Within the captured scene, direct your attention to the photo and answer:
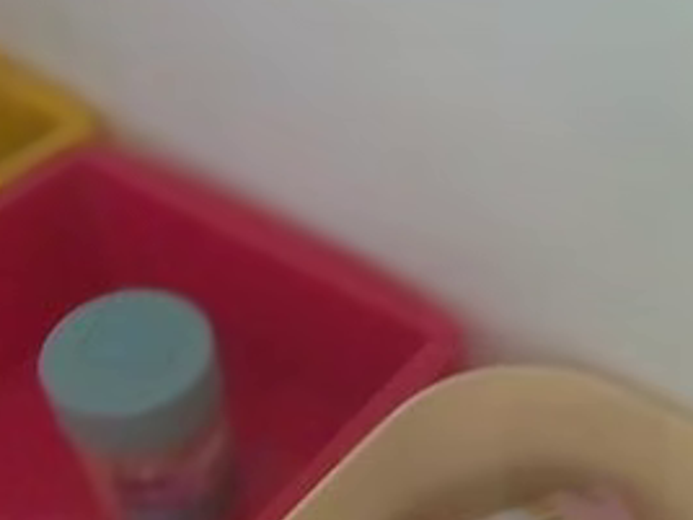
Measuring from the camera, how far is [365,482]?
0.295 m

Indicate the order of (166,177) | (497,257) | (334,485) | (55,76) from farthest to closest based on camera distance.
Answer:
(55,76) → (166,177) → (497,257) → (334,485)

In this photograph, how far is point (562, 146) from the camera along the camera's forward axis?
283 mm

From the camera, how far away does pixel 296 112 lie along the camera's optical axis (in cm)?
35.4

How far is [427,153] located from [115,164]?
0.443 feet

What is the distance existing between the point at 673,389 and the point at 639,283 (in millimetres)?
37

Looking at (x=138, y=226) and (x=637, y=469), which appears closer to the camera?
(x=637, y=469)

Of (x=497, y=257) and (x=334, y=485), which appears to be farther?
(x=497, y=257)

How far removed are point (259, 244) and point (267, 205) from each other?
0.028m

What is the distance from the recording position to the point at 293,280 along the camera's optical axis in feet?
1.173

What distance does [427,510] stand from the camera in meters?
0.321

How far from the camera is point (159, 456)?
0.308 metres

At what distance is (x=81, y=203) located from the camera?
40.9 cm

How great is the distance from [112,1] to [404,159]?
0.132 meters

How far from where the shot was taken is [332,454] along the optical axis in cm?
29.3

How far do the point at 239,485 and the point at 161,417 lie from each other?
0.064m

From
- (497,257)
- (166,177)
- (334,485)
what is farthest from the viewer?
(166,177)

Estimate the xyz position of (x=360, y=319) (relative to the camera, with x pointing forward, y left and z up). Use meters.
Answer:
(0.345, -0.005, -0.020)

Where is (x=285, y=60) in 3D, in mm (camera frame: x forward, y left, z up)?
(344, 18, 63)

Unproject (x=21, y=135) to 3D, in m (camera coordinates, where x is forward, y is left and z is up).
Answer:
(0.435, 0.126, 0.048)

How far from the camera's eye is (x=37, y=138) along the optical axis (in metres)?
0.431

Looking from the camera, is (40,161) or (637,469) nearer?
(637,469)

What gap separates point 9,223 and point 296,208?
10.2 cm
